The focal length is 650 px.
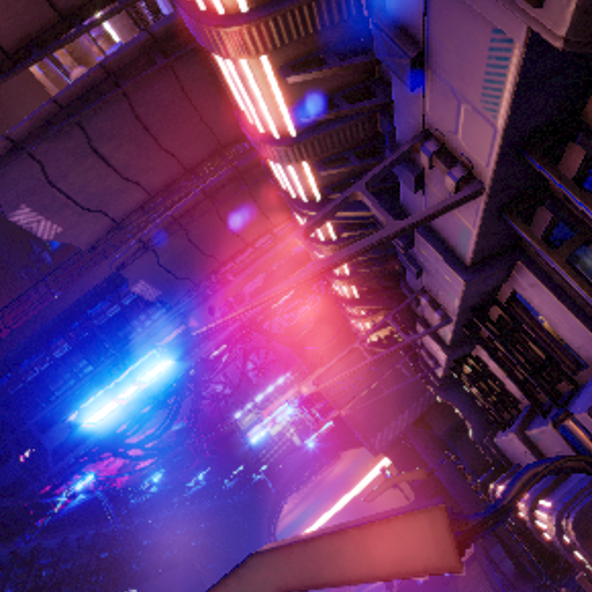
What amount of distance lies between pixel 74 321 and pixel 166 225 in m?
15.8

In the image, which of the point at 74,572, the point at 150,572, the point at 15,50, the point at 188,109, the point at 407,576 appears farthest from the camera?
the point at 150,572

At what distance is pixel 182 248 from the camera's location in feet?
50.1

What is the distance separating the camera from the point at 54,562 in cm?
2837

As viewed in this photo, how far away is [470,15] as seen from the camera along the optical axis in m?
3.06

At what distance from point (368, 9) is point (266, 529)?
2448 inches

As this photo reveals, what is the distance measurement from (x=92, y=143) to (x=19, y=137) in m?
1.36

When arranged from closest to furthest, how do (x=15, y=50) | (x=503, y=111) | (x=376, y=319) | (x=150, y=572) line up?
(x=503, y=111), (x=15, y=50), (x=376, y=319), (x=150, y=572)

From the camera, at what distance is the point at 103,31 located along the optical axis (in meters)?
15.3

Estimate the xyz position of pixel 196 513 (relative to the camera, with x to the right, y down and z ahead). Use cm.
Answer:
(-673, 1391, 4689)

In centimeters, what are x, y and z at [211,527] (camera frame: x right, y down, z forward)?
(-596, 1531, 4860)

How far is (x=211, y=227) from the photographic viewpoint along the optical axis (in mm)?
15346

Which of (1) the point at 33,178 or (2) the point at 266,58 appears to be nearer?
(2) the point at 266,58

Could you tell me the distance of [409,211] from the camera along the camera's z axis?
22.9 ft

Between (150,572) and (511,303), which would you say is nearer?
(511,303)

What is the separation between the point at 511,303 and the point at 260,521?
55.2m

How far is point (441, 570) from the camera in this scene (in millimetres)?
2441

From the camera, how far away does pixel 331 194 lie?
7.07 meters

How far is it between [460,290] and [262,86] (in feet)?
10.7

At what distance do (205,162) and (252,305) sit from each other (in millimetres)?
8478

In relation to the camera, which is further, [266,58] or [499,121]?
[266,58]

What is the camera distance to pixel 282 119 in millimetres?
5483

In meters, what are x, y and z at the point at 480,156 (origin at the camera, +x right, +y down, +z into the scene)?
(1.21, -0.94, 4.26)
